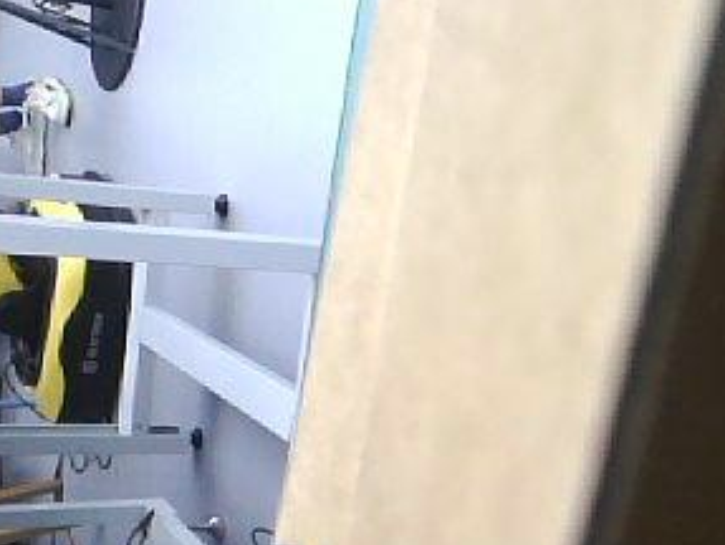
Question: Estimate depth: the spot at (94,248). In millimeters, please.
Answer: 1694 mm from the camera.

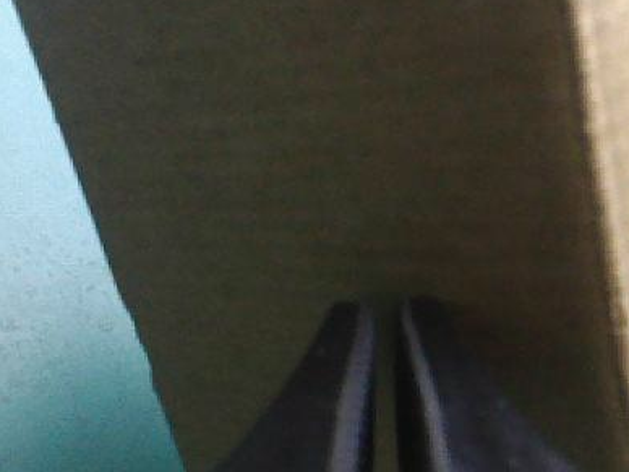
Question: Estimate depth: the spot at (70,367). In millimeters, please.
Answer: 464 mm from the camera.

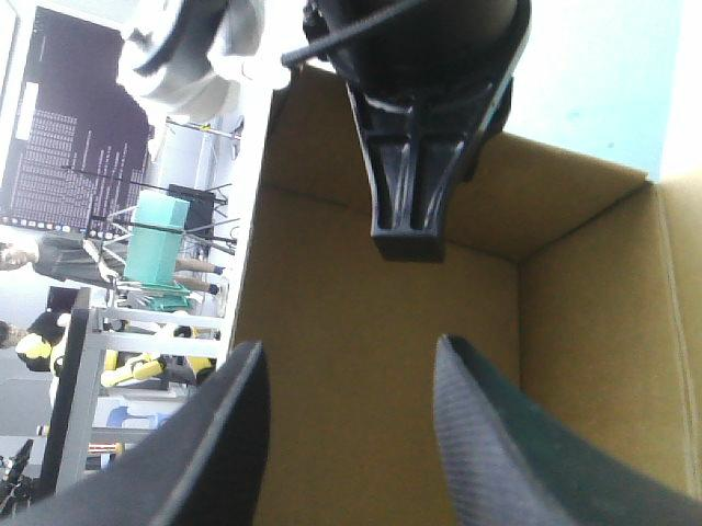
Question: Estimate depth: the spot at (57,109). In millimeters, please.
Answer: 4535 mm from the camera.

